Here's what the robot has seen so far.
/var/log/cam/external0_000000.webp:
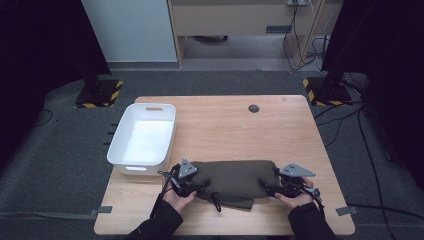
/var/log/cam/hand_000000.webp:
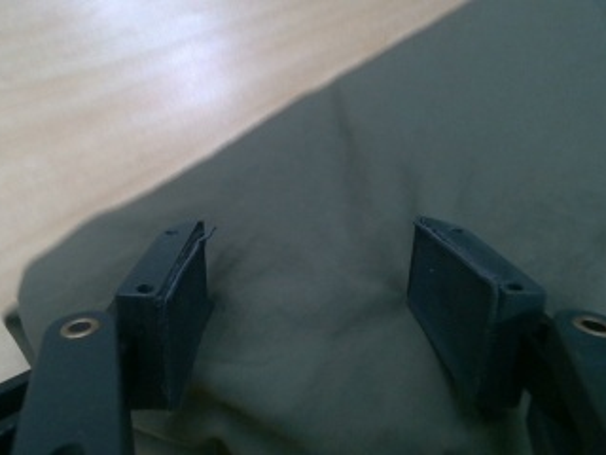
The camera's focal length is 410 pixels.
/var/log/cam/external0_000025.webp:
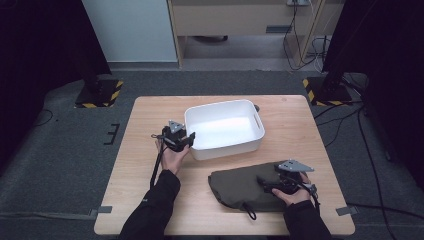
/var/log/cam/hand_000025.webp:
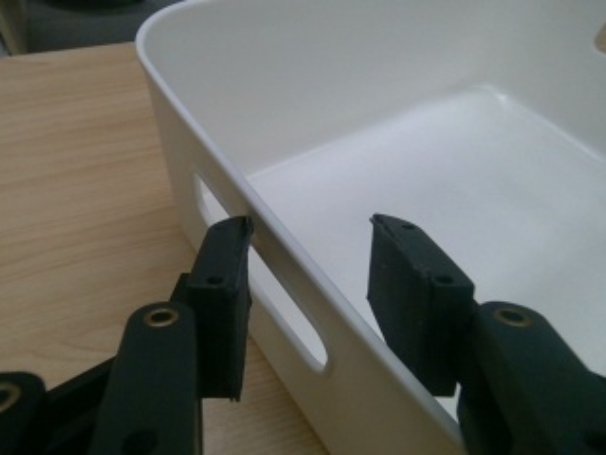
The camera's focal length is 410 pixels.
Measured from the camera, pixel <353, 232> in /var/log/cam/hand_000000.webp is 16.9 centimetres away.
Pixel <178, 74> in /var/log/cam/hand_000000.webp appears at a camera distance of 22.2 centimetres.
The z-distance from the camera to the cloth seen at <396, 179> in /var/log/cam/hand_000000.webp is 18.7 centimetres.
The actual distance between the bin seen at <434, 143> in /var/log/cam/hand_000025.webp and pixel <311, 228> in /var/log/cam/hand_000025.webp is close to 11.3 centimetres.
